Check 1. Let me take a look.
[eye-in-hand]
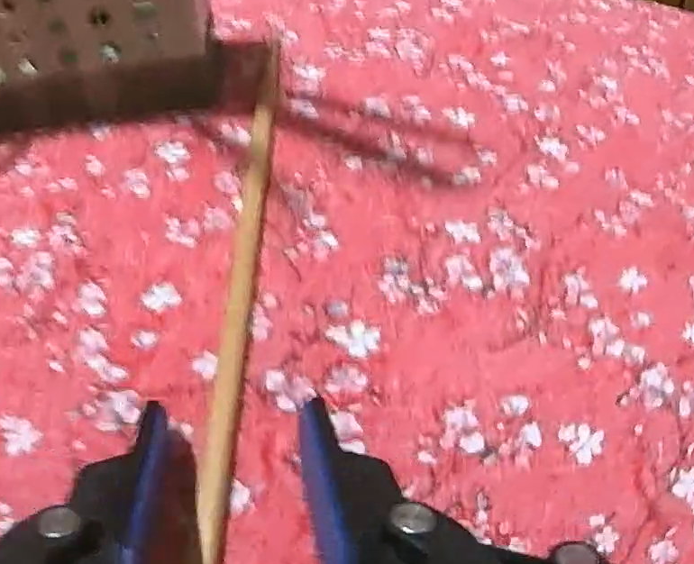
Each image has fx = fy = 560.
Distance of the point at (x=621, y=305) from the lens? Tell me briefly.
Close to 15.6 cm.

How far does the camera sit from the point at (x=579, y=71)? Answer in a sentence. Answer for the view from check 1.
The point at (x=579, y=71) sits about 24.2 cm away.

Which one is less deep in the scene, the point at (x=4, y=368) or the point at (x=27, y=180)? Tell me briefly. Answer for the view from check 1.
the point at (x=4, y=368)

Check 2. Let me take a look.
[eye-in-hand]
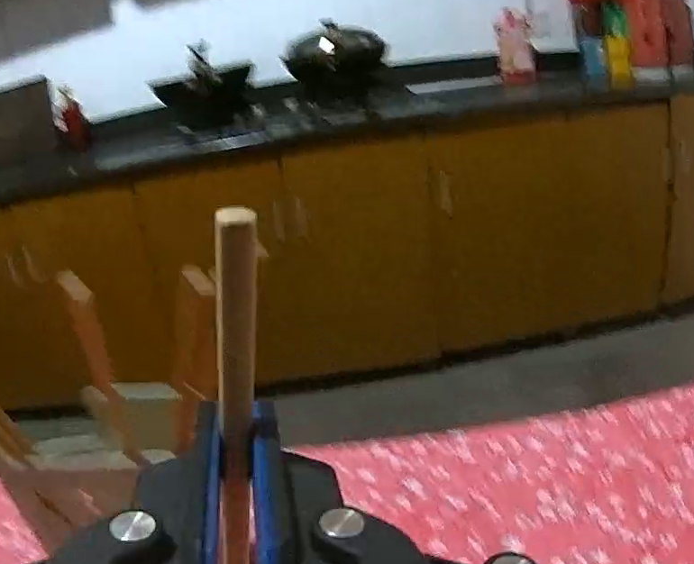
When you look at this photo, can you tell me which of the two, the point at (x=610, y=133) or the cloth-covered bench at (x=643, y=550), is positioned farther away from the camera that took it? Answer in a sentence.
The point at (x=610, y=133) is farther.

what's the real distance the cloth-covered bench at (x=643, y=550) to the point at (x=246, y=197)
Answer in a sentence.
That's roughly 122.1 cm.

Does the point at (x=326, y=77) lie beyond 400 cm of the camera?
no

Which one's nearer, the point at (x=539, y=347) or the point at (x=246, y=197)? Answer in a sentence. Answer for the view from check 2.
That would be the point at (x=246, y=197).

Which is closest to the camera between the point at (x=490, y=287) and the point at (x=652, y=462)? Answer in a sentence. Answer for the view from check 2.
Pretty sure it's the point at (x=652, y=462).

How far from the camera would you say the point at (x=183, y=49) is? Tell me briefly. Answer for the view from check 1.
19.4 cm or so.

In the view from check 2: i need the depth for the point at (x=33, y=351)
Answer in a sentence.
I'd say 146.3 cm.

